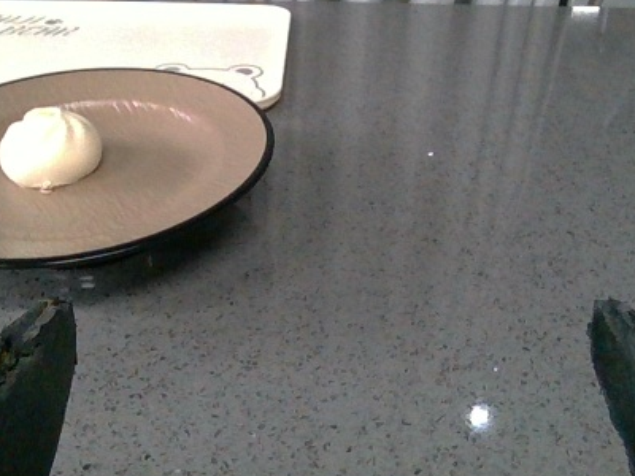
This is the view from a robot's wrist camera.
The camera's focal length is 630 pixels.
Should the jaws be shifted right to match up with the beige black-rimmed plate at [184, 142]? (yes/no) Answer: No.
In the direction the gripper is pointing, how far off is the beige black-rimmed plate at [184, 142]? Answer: 290 millimetres.
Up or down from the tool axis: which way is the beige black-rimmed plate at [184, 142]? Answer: Down.
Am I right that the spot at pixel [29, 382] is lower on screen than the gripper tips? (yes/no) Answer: Yes.
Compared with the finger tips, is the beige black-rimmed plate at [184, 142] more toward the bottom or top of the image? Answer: Top.
